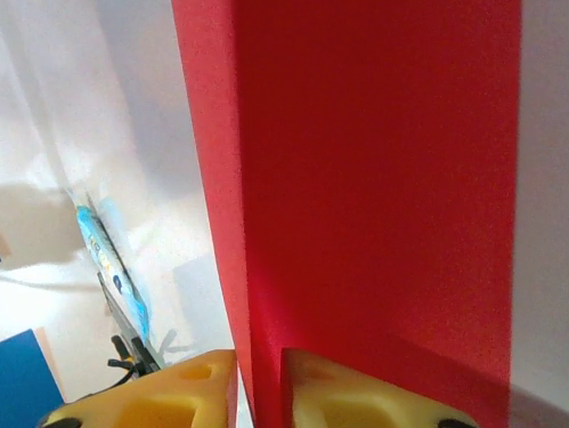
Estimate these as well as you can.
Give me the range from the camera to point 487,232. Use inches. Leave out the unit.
3.0
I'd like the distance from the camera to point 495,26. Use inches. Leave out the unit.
2.5
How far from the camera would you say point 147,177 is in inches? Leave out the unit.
9.8
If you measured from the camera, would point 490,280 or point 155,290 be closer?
point 490,280
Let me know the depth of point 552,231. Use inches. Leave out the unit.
2.7
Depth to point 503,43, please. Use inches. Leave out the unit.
2.5
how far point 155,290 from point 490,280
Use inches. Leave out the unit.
12.1
